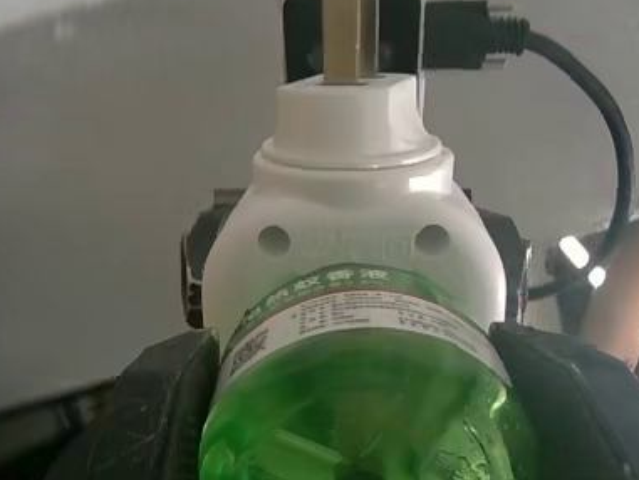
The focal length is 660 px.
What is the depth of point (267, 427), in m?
0.076
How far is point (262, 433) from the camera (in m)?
0.076
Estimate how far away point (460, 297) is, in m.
0.105
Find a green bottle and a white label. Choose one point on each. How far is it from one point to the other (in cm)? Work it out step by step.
Green bottle: at (366, 442), depth: about 7.7 cm
White label: at (341, 311), depth: about 8.1 cm
Offset across the image: about 1.5 cm
Depth offset = 8.1 - 7.7 = 0.4 cm
Distance = sqrt(offset across the image^2 + depth offset^2) = sqrt(1.5^2 + 0.4^2) = 1.6 cm
